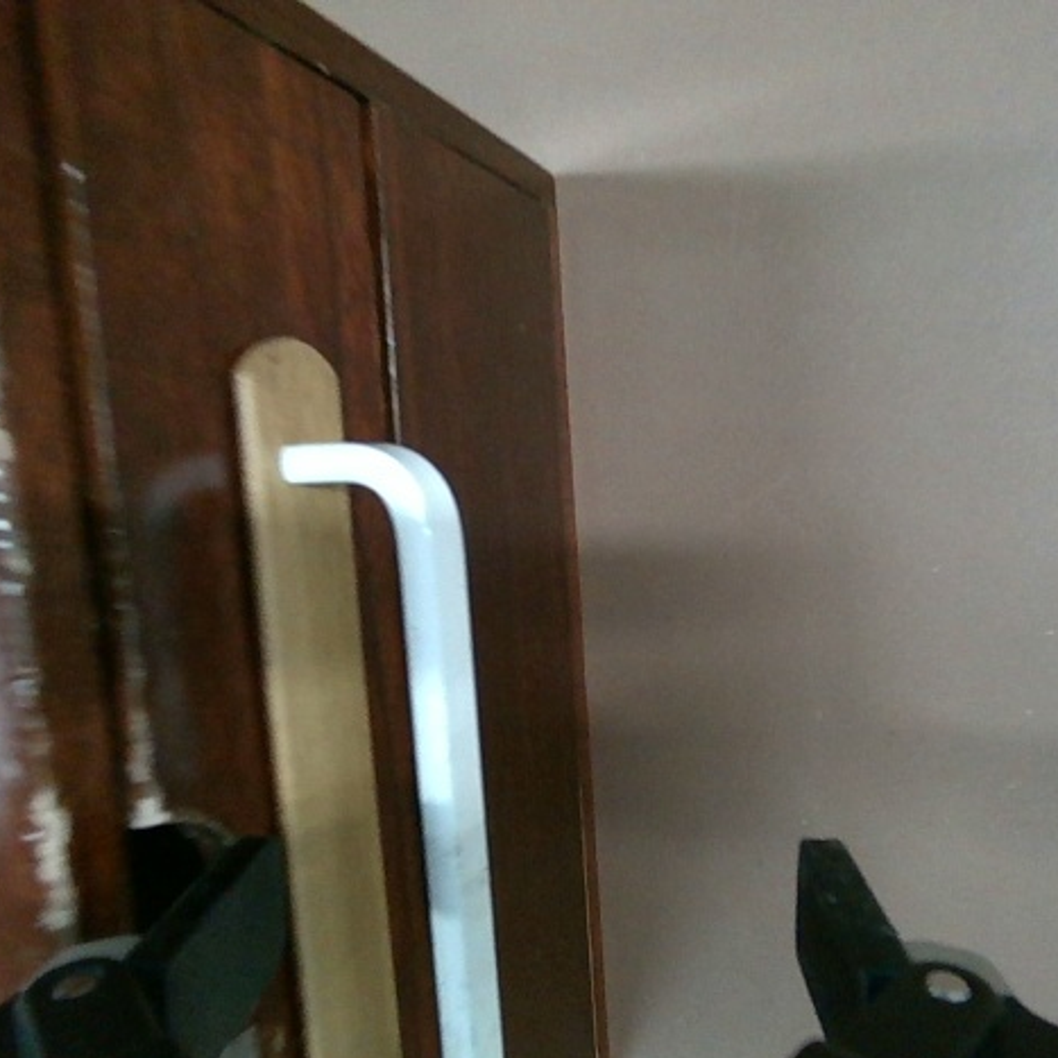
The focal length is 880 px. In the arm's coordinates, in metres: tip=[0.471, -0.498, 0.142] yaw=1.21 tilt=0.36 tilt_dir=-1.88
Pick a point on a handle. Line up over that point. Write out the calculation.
Handle: pixel (417, 497)
Where the gripper would land: (720, 683)
Gap right in the picture ~ -0.022 m
Gap up in the picture ~ 0.073 m
Picture right, in the arm's axes = (cos(yaw), sin(yaw)) = (cos(1.21), sin(1.21)) = (0.353, 0.936)
Picture up, in the arm's axes = (-sin(yaw), cos(yaw)) = (-0.936, 0.353)
Move = gap right * picture right + gap up * picture up = -0.022 * (0.353, 0.936) + 0.073 * (-0.936, 0.353) = (-0.076, 0.005) m
Target = tip + move = (0.471, -0.498) + (-0.076, 0.005) = (0.395, -0.493) m
Distance to move = sqrt((-0.076)**2 + 0.005**2) = 0.076 m
Lined up already (within 0.02 m)? 0.076 >= 0.02, so no
